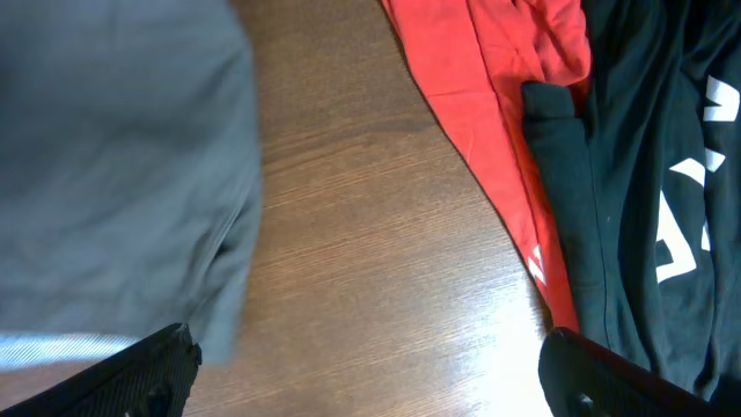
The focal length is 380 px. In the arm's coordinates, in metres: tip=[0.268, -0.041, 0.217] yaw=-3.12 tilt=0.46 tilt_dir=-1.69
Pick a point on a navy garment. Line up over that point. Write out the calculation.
Navy garment: pixel (132, 190)
Spot straight below the gripper: (350, 256)
Offset right in the image ≈ -0.176 m
Offset up in the image ≈ 0.055 m
Image right, in the arm's axes = (cos(yaw), sin(yaw)) = (cos(-3.12), sin(-3.12)) = (-1.000, -0.022)
Image up, in the arm's axes = (-sin(yaw), cos(yaw)) = (0.022, -1.000)
Move = offset right · image right + offset up · image up = -0.176 · (-1.000, -0.022) + 0.055 · (0.022, -1.000) = (0.177, -0.051) m
Goal = tip + move = (0.268, -0.041) + (0.177, -0.051) = (0.445, -0.092) m
Distance to move = √(0.177² + (-0.051)²) = 0.184 m
Lined up before the move (within 0.02 m)? 0.184 ≥ 0.02, so no
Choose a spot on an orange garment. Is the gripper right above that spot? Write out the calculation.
Orange garment: pixel (484, 45)
Spot straight below the gripper: (350, 256)
Offset right in the image ≈ 0.110 m
Offset up in the image ≈ 0.175 m
Image right, in the arm's axes = (cos(yaw), sin(yaw)) = (cos(-3.12), sin(-3.12)) = (-1.000, -0.022)
Image up, in the arm's axes = (-sin(yaw), cos(yaw)) = (0.022, -1.000)
Move = offset right · image right + offset up · image up = 0.110 · (-1.000, -0.022) + 0.175 · (0.022, -1.000) = (-0.106, -0.177) m
Goal = tip + move = (0.268, -0.041) + (-0.106, -0.177) = (0.162, -0.218) m
Distance to move = √((-0.106)² + (-0.177)²) = 0.206 m
Lined up (within 0.02 m)? 0.206 ≥ 0.02, so no
